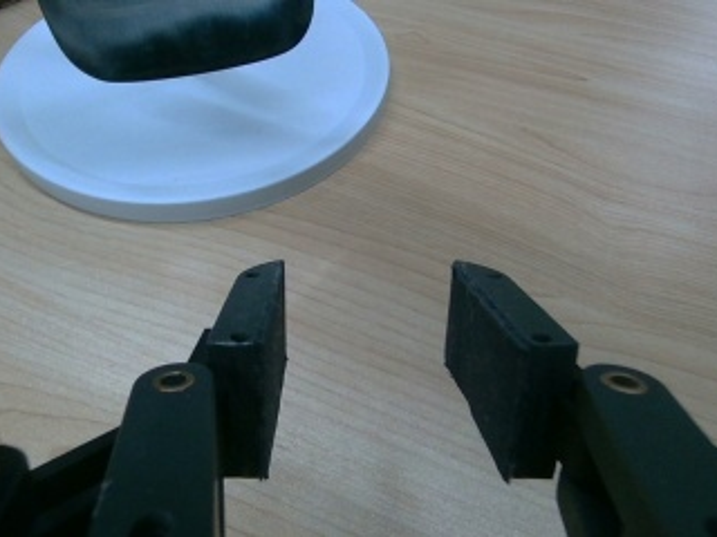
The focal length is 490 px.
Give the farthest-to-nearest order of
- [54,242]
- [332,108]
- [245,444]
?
1. [332,108]
2. [54,242]
3. [245,444]

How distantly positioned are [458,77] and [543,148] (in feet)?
0.218

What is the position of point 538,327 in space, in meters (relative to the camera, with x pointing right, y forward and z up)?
(0.028, 0.077, -0.009)

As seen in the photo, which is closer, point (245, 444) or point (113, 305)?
point (245, 444)

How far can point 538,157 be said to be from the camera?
24.3 centimetres

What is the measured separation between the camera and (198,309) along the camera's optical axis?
18.5cm

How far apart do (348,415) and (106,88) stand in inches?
8.08

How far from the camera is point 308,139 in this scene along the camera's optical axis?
0.227m

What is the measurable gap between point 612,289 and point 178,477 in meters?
0.194

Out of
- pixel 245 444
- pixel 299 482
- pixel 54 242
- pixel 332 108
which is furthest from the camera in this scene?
pixel 332 108

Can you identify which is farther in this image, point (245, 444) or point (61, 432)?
point (61, 432)

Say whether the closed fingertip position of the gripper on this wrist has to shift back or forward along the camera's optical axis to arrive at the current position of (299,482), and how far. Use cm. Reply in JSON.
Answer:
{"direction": "forward", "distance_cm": 4.0}

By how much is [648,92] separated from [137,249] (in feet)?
0.907

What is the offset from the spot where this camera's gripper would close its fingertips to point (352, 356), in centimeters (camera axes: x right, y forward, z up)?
(-0.3, 6.5, -2.6)

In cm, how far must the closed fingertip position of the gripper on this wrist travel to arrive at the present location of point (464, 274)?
2.5

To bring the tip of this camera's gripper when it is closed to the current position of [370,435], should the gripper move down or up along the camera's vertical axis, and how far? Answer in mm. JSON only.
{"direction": "down", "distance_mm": 49}

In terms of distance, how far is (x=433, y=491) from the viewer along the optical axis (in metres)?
0.154

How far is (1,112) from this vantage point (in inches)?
8.89

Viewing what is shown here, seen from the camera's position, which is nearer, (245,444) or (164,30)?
(245,444)

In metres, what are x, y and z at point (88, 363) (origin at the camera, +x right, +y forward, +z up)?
(-0.098, 0.170, -0.035)

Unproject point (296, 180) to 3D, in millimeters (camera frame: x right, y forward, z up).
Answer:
(-28, 216, 39)

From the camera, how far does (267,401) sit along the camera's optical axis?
0.253 feet

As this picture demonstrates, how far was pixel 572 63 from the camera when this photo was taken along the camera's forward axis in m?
0.287

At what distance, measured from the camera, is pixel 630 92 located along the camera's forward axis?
0.901 ft

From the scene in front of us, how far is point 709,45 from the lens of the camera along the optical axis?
11.96 inches

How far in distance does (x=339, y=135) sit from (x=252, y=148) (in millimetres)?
41

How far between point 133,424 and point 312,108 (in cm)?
20.5
